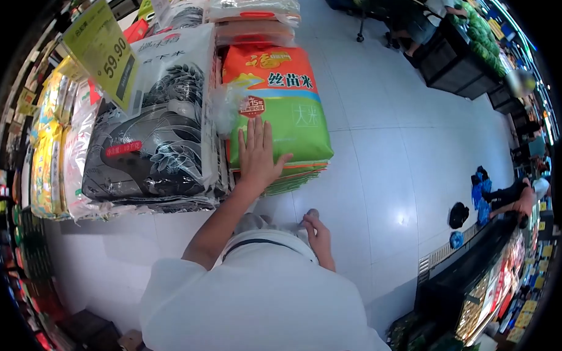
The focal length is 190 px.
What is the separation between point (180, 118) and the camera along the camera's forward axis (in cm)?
27.8

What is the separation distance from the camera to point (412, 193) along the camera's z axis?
1.597 m

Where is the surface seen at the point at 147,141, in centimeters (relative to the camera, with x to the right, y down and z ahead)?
(-21.8, -5.9, 25.1)

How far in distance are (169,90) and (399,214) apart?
1.965 metres

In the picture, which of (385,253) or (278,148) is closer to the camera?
(278,148)

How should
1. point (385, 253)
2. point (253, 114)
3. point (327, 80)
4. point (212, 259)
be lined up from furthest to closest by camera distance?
1. point (327, 80)
2. point (385, 253)
3. point (253, 114)
4. point (212, 259)

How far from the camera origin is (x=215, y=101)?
0.417 m

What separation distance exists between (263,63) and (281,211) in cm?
116.2

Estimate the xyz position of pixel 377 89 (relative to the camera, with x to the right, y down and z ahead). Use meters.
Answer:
(1.044, -0.941, 1.708)

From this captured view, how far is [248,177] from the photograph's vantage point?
42.7 centimetres

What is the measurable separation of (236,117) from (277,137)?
11.3cm

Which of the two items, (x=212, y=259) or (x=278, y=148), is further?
(x=278, y=148)

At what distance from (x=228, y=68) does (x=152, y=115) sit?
1.075 ft

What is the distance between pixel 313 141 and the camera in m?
0.486

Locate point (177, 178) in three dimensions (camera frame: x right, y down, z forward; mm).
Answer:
(-161, 4, 263)

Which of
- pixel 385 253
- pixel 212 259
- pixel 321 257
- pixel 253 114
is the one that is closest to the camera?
pixel 212 259

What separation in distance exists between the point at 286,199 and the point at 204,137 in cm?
124.5

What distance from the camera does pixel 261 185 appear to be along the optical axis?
0.432 m

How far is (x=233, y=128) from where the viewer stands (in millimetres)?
445

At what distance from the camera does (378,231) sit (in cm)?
152.8

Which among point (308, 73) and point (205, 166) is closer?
point (205, 166)

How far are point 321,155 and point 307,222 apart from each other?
0.707ft

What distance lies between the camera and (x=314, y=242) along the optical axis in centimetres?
51.5
